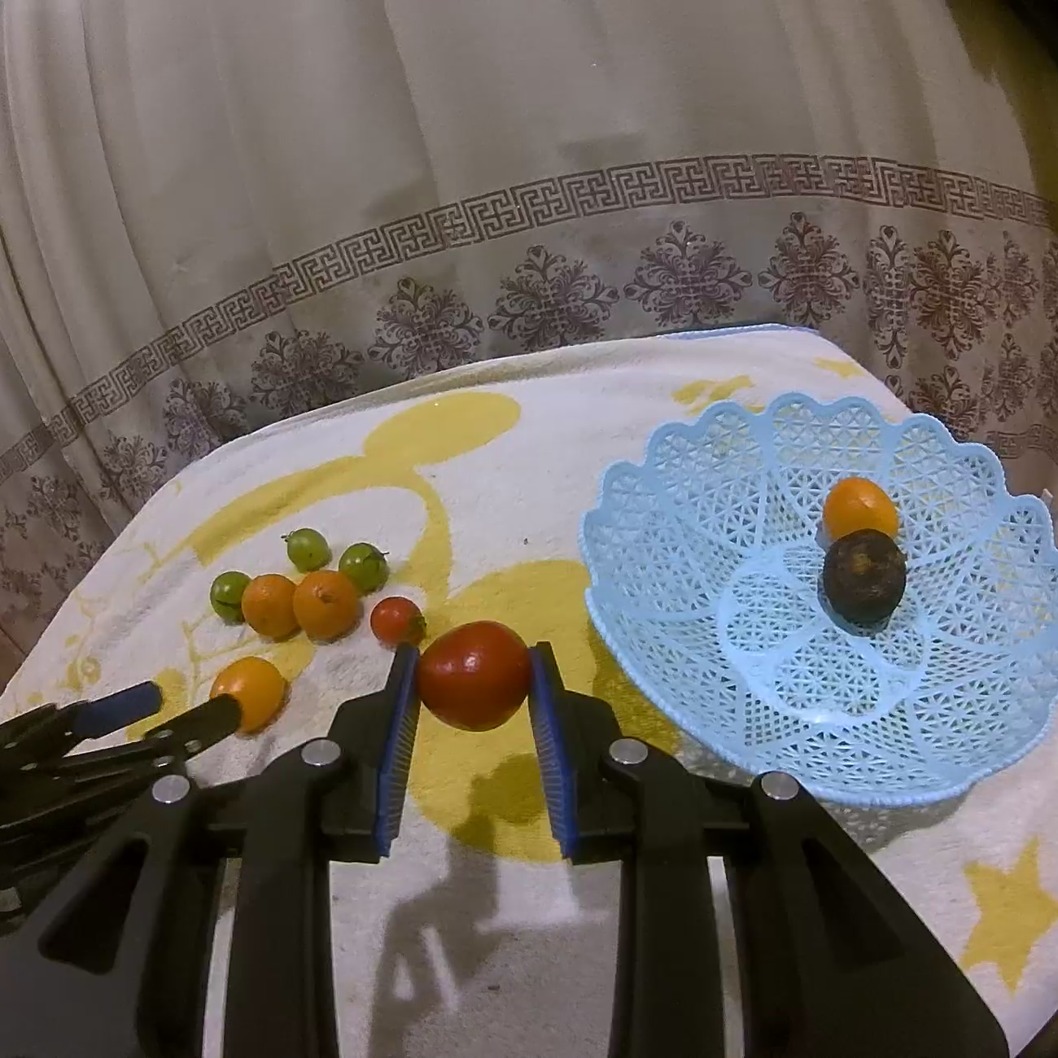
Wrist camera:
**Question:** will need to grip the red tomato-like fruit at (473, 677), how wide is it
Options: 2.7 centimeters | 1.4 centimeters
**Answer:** 2.7 centimeters

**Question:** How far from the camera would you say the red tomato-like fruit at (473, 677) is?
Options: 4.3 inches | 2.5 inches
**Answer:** 4.3 inches

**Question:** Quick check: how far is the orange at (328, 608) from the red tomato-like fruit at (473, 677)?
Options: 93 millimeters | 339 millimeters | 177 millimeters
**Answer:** 177 millimeters

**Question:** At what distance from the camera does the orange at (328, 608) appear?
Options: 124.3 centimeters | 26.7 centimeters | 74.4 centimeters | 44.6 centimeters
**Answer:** 26.7 centimeters

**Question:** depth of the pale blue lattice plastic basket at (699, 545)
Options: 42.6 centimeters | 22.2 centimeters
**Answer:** 22.2 centimeters

